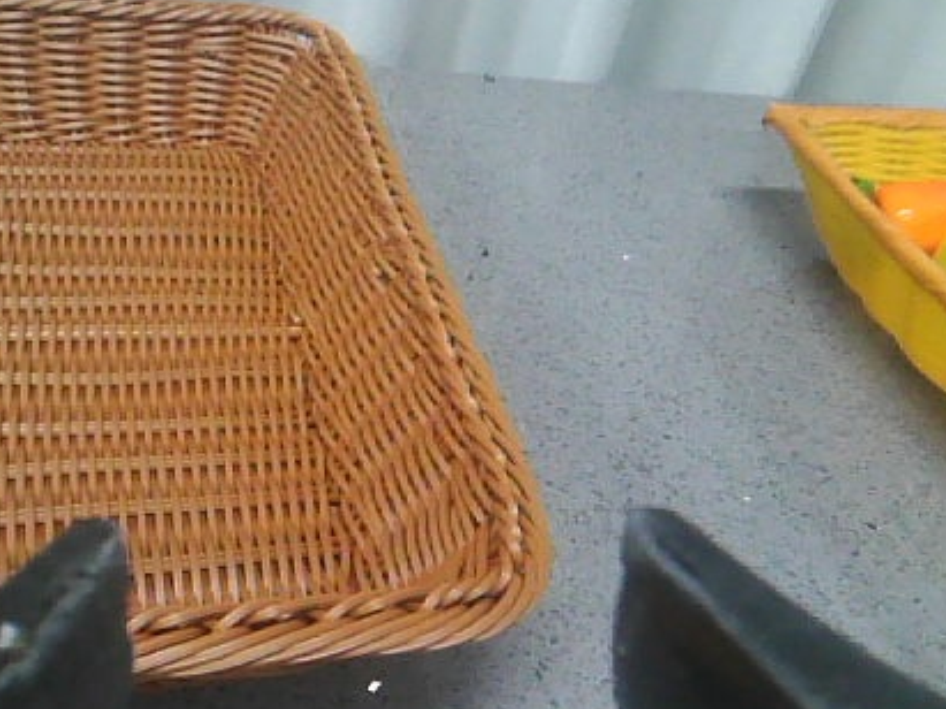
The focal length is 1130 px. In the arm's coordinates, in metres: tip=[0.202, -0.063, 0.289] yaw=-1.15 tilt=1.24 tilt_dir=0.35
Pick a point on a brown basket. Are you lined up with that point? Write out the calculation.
Brown basket: at (5, 265)
Where the gripper would land, going straight down: below the image
Gap right in the image ≈ -0.096 m
Gap up in the image ≈ 0.264 m
Image right, in the arm's axes = (cos(yaw), sin(yaw)) = (cos(-1.15), sin(-1.15)) = (0.408, -0.913)
Image up, in the arm's axes = (-sin(yaw), cos(yaw)) = (0.913, 0.408)
Move = gap right · image right + gap up · image up = -0.096 · (0.408, -0.913) + 0.264 · (0.913, 0.408) = (0.202, 0.195) m
Goal = tip + move = (0.202, -0.063) + (0.202, 0.195) = (0.404, 0.132) m
Length of the move = √(0.202² + 0.195²) = 0.281 m
Lined up (within 0.02 m)? 0.281 ≥ 0.02, so no
